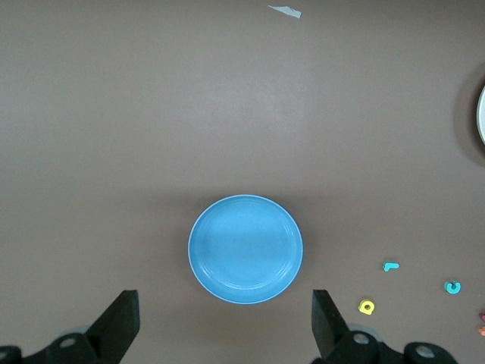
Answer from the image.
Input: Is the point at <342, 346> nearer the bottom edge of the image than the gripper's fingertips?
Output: Yes.
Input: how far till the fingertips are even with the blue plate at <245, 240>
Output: Along the tool axis, the blue plate at <245, 240> sits beyond the tool tip by 0.356 m.
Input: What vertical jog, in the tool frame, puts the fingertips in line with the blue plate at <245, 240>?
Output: The up/down offset of the blue plate at <245, 240> from the tool axis, in gripper coordinates, is 0.068 m down.
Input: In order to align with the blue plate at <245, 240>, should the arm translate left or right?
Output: Horizontally, the blue plate at <245, 240> is offset from the gripper to the right.
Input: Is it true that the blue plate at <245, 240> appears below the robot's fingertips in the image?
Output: No.
